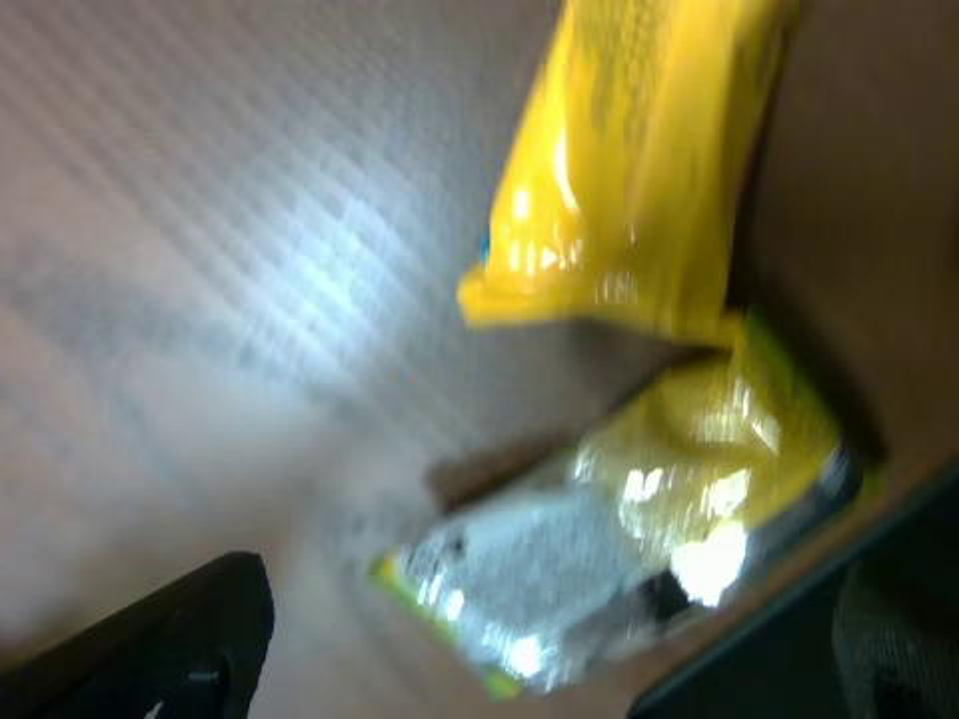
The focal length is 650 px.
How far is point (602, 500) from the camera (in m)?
0.15
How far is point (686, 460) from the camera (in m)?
0.15
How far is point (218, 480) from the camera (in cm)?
19.1
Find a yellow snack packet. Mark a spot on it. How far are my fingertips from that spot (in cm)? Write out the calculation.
Where the fingertips would meet: pixel (541, 589), depth ≈ 9.5 cm
Yellow snack packet: pixel (616, 202), depth ≈ 12.3 cm
Forward = object depth - fingertip depth = 12.3 - 9.5 = 2.8 cm
Right of the fingertips ≈ 1.4 cm
Down from the fingertips ≈ -6.3 cm
Distance = √(forward² + right² + down²) = √(2.8² + 1.4² + (-6.3)²) = 7.0 cm
